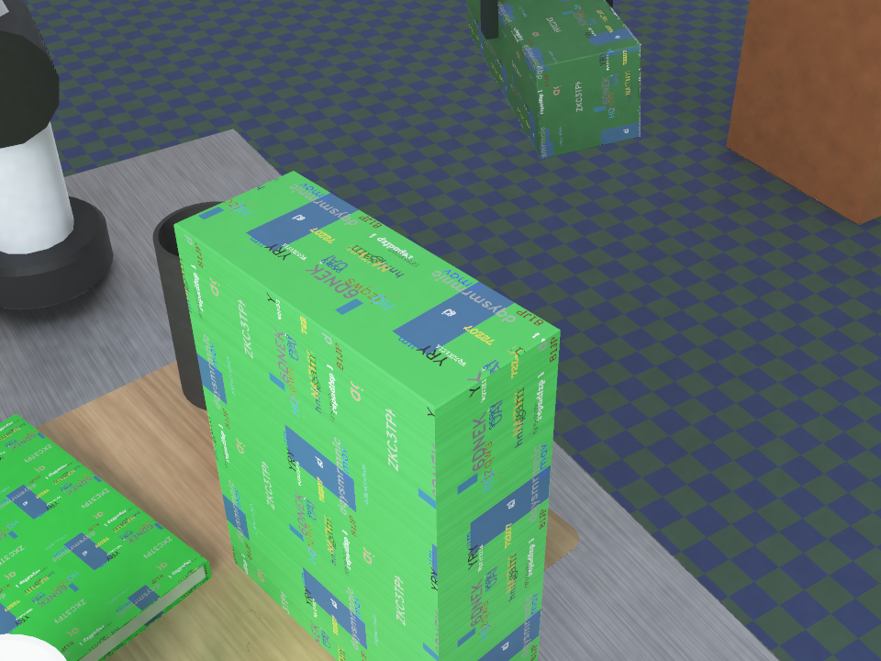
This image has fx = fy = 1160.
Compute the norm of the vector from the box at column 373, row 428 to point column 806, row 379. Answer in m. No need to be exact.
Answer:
1.80
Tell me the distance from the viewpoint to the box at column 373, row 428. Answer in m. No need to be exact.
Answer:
0.44
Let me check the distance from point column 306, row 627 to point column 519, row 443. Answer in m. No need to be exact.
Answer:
0.20
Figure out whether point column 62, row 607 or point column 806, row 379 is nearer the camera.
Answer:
point column 62, row 607
